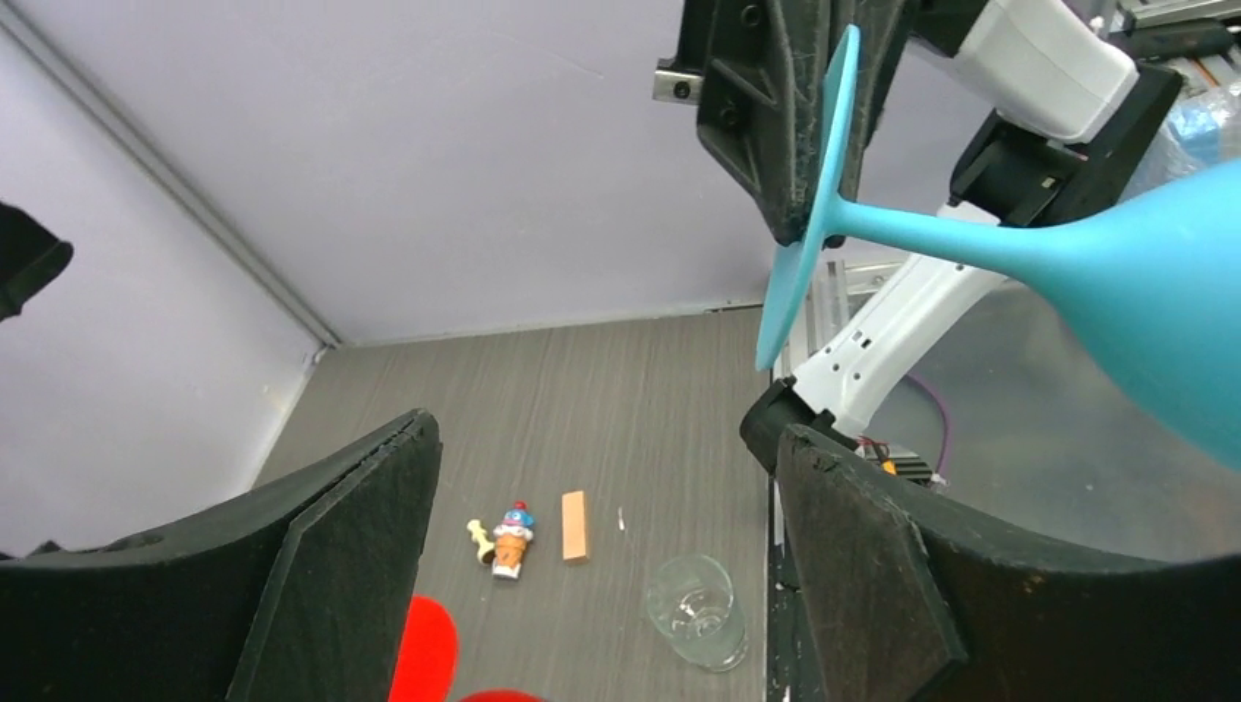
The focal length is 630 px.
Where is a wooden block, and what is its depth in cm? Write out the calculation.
Position in the image: (575, 527)
Edges: (573, 492), (576, 562)
Size in pixels = √((576 - 573)² + (562 - 492)²) = 70 px
Real size ≈ 7.6 cm
Distance = focal length × real size / size in pixels = 630 × 7.6 / 70 = 68.4 cm
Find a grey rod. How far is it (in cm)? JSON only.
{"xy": [84, 94], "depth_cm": 72.3}
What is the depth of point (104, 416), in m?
0.729
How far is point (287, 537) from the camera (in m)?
0.080
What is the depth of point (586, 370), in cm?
81.5
